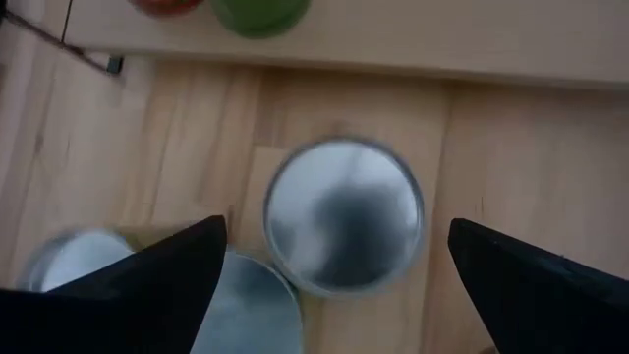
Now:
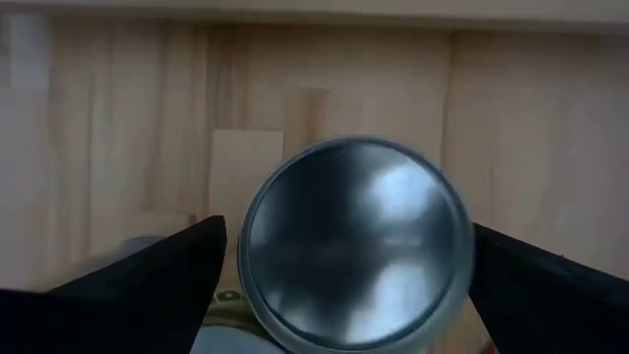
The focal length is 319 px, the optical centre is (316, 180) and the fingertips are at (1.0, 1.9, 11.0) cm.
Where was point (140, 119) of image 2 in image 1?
[203, 134]
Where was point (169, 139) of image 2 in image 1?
[223, 150]
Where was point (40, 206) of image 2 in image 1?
[122, 188]
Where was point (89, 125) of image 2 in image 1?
[167, 136]
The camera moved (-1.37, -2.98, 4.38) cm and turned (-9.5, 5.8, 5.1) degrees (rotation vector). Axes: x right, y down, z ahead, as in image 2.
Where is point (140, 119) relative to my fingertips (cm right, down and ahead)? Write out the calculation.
In image 1: (203, 134)
Lens distortion: small
Without the rotation = (203, 134) rotated by (9.5, -5.8, -5.1) degrees = (154, 88)
Shift in y = 88 − 119 = -31 px
Pixels from centre = 88 − 180 = -92 px
Depth = (focal length × move down − pixels from centre × move ahead) ÷ shift = (319 × (-2.98) − (-92) × 4.38) ÷ (-31) = (-950.62 − (-402.96)) ÷ (-31) = -547.66 ÷ (-31) = 17.7 cm
Right of the camera = (x − centre x) × depth ÷ focal length = (140 − 316) × 17.7 ÷ 319 = -9.8 cm
Down from the camera = (y − centre y) × depth ÷ focal length = (119 − 180) × 17.7 ÷ 319 = -3.4 cm
Offset = (right, down, depth) − fingertips = (-9.8, -3.4, 17.7) − (1.0, 1.9, 11.0) = (-10.8, -5.3, 6.7) cm
Between the fingers? no
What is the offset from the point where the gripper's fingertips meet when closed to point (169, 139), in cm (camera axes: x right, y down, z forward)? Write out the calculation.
In image 1: (223, 150)
Lens distortion: small
Without the rotation = (223, 150) rotated by (9.5, -5.8, -5.1) degrees = (179, 104)
Shift in y = 104 − 139 = -35 px
Pixels from centre = 104 − 180 = -76 px
Depth = (focal length × move down − pixels from centre × move ahead) ÷ shift = (319 × (-2.98) − (-76) × 4.38) ÷ (-35) = (-950.62 − (-332.88)) ÷ (-35) = -617.74 ÷ (-35) = 17.6 cm
Right of the camera = (x − centre x) × depth ÷ focal length = (169 − 316) × 17.6 ÷ 319 = -8.1 cm
Down from the camera = (y − centre y) × depth ÷ focal length = (139 − 180) × 17.6 ÷ 319 = -2.3 cm
Offset = (right, down, depth) − fingertips = (-8.1, -2.3, 17.6) − (1.0, 1.9, 11.0) = (-9.1, -4.2, 6.6) cm
Between the fingers? no
